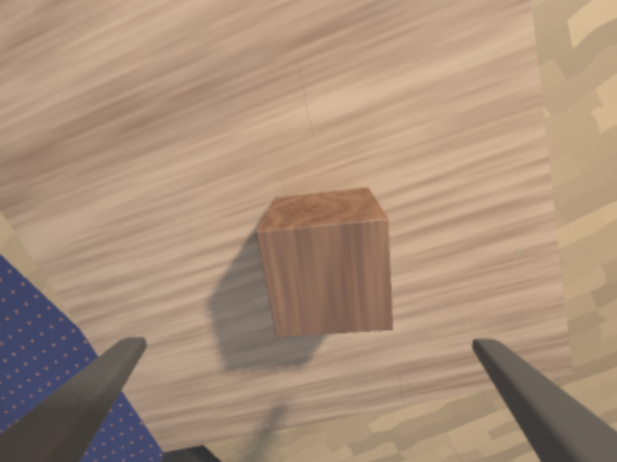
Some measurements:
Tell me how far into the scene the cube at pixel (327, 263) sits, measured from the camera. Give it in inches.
4
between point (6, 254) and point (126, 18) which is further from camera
point (6, 254)
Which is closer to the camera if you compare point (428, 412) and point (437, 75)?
point (437, 75)
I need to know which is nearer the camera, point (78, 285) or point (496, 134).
point (496, 134)
